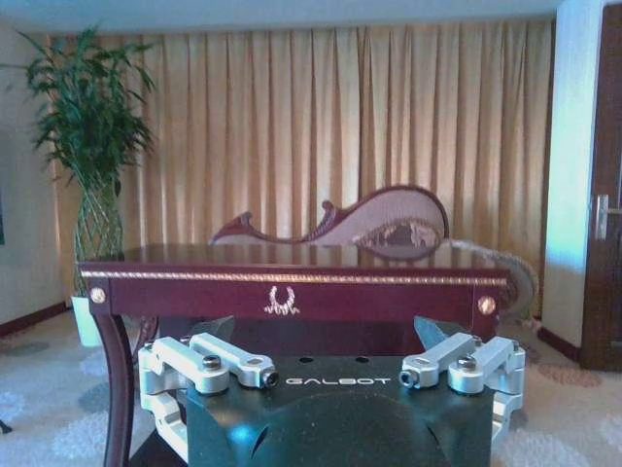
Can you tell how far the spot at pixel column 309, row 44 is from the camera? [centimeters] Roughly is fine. I'd estimate 305 centimeters.
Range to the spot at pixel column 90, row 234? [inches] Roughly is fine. Maybe 103 inches.
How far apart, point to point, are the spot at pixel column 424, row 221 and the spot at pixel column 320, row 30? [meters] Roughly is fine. roughly 1.80 meters
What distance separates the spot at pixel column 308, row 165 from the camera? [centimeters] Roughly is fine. It's 313 centimeters away.
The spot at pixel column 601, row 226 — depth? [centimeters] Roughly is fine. That's 213 centimeters.
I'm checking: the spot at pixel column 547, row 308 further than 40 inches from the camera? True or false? true
